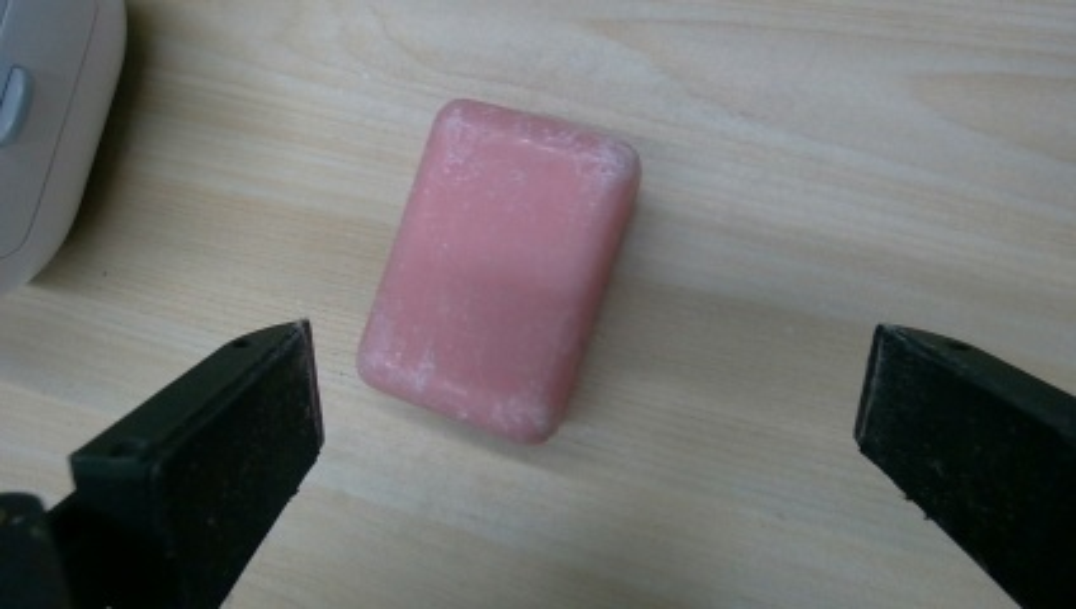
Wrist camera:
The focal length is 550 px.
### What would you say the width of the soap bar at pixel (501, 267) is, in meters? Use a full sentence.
The breadth of the soap bar at pixel (501, 267) is about 0.051m.

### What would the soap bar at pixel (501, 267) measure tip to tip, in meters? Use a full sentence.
The estimated length of the soap bar at pixel (501, 267) is 0.074m.

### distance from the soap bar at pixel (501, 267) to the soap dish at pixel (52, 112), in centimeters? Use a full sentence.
As the crow flies, the soap bar at pixel (501, 267) to the soap dish at pixel (52, 112) is 12.4cm.

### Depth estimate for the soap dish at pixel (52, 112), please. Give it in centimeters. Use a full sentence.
From the lens, the soap dish at pixel (52, 112) is about 14.2cm away.

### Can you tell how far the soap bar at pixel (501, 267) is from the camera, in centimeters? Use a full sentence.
From the viewpoint of this photo, the soap bar at pixel (501, 267) is 12.9cm away.

